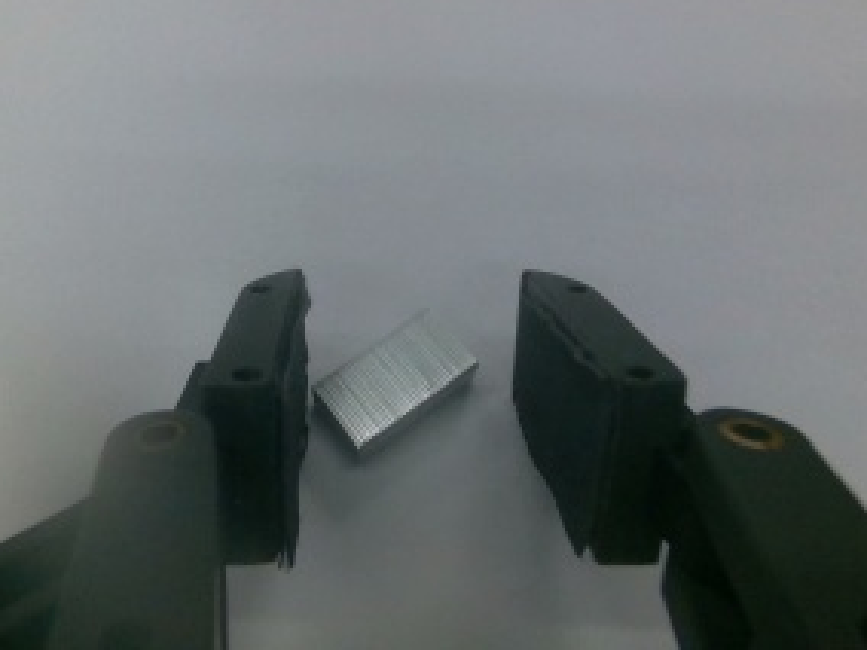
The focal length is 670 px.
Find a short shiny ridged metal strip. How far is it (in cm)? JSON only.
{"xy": [383, 389], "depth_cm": 10.4}
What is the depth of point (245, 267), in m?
0.122
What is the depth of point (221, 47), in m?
0.151
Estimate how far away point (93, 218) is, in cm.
12.7
